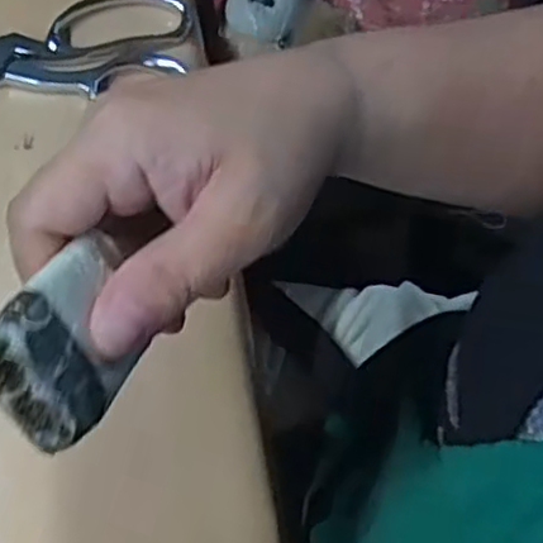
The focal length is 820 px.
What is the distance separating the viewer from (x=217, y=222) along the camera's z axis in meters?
0.218

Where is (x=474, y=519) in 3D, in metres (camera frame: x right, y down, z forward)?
(0.046, 0.057, 0.220)

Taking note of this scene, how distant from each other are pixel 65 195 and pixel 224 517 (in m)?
0.169

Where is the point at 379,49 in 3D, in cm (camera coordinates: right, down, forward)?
(3.4, -7.1, 26.5)

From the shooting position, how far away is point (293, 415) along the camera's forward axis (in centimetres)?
43.7

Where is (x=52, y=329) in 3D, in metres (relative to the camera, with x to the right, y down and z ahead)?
(-0.054, 0.015, 0.202)

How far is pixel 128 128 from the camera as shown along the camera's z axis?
8.46 inches

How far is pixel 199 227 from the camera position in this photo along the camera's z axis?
0.714 ft

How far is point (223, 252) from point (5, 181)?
0.192 metres

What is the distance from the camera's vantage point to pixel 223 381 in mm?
348

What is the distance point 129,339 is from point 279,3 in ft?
0.962

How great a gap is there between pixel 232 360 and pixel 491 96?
0.487 feet

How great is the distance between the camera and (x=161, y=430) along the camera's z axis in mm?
340

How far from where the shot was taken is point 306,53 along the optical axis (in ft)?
0.835

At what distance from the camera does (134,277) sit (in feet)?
0.706

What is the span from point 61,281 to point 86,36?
24.2 cm

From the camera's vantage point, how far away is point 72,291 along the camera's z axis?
0.211m

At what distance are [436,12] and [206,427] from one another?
297mm
